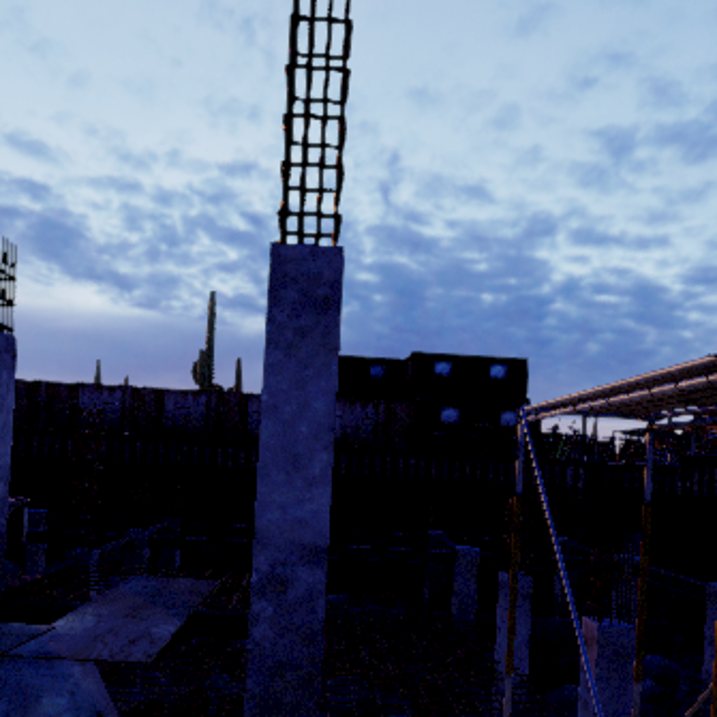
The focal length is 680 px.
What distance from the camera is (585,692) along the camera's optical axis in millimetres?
10405

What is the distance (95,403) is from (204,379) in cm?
1342

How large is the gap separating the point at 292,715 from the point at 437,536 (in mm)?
20582

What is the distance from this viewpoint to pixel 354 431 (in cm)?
3256

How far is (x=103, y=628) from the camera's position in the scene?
8571mm

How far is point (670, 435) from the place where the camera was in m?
48.7

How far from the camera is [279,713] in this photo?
5102 millimetres

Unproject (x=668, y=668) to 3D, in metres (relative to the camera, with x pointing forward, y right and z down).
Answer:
(18.42, 8.68, 8.79)

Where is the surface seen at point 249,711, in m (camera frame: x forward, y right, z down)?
(5.09, -0.88, 2.85)

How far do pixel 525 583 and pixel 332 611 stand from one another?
28.0 ft

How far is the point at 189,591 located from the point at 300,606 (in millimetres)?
6972

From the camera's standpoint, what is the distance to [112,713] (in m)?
5.68

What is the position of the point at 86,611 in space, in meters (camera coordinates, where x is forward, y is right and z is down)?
(9.48, -4.02, 3.76)

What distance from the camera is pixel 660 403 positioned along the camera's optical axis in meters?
6.88

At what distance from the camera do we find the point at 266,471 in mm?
5418

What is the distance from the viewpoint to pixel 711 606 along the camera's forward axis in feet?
51.7
